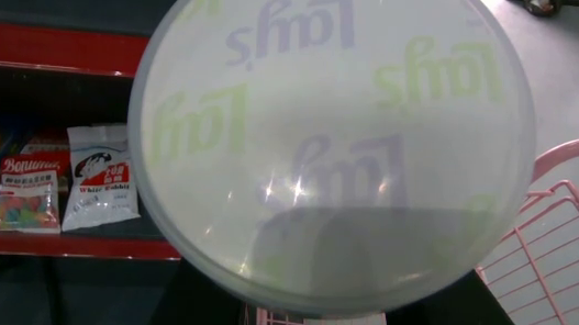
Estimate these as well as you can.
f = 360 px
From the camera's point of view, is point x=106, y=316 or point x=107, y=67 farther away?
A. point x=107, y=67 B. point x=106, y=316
B. point x=106, y=316
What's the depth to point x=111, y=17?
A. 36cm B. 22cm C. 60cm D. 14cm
A. 36cm
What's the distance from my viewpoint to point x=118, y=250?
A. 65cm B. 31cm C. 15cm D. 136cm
A. 65cm
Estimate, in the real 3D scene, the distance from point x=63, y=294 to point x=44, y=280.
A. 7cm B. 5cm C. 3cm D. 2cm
A. 7cm
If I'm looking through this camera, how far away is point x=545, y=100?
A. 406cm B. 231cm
B. 231cm
